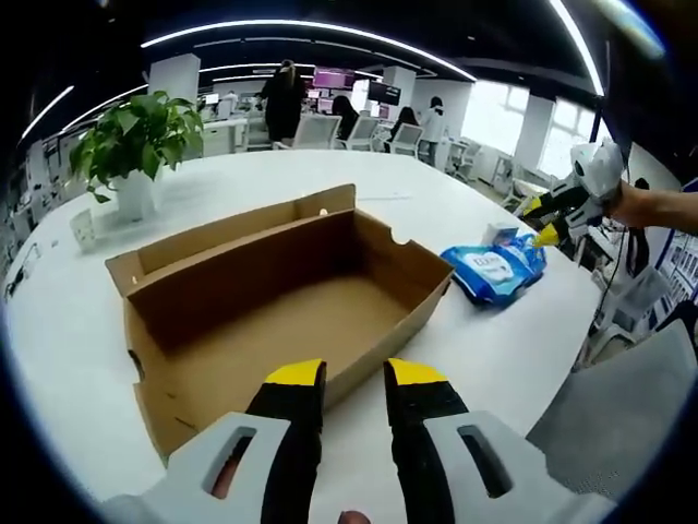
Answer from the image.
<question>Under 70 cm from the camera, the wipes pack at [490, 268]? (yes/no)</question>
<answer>yes</answer>
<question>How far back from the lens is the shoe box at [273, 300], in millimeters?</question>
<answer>266 mm</answer>
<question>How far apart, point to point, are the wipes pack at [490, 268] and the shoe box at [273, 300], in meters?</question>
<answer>0.329 m</answer>
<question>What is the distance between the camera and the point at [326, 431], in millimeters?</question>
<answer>159 mm</answer>
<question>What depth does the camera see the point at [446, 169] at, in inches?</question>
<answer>152.5 in</answer>
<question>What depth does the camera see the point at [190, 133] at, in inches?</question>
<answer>14.8 in</answer>
